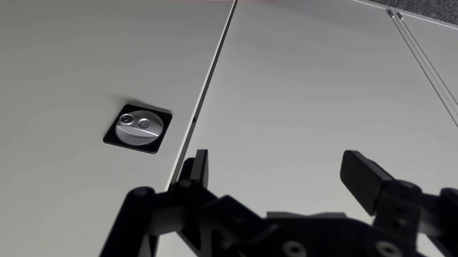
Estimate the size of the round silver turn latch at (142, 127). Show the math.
Real span ≈ 7.5 cm
Edge pixels: (115, 127), (163, 127)
Span in the image = 163 - 115 = 48 px
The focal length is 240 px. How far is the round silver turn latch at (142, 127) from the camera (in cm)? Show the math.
Depth = focal length × real span / span in the image = 240 × 7.5 / 48 = 37.5 cm
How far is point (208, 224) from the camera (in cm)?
9.4
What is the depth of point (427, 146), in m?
0.53
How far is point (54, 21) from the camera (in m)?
0.55
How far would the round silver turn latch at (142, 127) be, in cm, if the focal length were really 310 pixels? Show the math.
Depth = focal length × real span / span in the image = 310 × 7.5 / 48 = 48.4 cm
